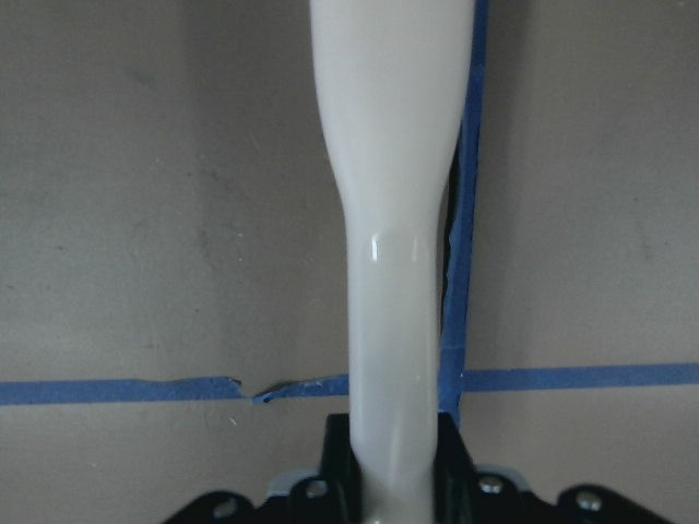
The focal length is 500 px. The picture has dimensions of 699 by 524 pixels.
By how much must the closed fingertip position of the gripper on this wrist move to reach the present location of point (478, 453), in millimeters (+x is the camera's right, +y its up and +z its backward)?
(41, -22, -53)

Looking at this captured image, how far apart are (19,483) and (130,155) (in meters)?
0.146

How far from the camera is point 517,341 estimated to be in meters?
0.197

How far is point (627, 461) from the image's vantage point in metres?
0.217

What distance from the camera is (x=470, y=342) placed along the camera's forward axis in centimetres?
19.6

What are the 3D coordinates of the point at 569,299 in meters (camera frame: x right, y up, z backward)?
(0.082, -0.016, -0.193)

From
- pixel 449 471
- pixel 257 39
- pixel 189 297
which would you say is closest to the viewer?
pixel 449 471

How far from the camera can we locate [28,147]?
167 millimetres

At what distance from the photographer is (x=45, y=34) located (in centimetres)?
15.7

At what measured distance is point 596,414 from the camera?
20.9 centimetres

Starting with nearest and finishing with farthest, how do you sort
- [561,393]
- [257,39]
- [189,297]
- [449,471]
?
1. [449,471]
2. [257,39]
3. [189,297]
4. [561,393]

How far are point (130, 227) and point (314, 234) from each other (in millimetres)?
64

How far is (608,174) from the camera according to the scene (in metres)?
0.180

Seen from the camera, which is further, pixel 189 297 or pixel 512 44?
pixel 189 297

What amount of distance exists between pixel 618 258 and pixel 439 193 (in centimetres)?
10.3

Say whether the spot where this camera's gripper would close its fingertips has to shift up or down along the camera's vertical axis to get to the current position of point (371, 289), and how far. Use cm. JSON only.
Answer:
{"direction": "up", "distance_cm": 5.2}

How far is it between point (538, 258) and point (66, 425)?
7.64 inches

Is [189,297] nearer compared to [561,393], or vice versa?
[189,297]

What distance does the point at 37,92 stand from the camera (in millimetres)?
162

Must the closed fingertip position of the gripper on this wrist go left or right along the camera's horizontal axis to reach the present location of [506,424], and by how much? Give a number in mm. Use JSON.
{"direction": "right", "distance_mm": 51}

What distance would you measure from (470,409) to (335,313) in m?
0.069

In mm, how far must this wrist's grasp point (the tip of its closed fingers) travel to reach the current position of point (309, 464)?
64

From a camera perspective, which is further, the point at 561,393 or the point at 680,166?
the point at 561,393

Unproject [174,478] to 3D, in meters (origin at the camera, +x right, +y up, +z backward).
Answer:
(-0.075, -0.091, -0.208)

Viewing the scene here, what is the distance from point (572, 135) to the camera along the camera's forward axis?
17.5 centimetres

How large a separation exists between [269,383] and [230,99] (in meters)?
0.106

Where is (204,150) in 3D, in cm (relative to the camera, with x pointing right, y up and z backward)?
(-5.1, 3.7, -17.0)
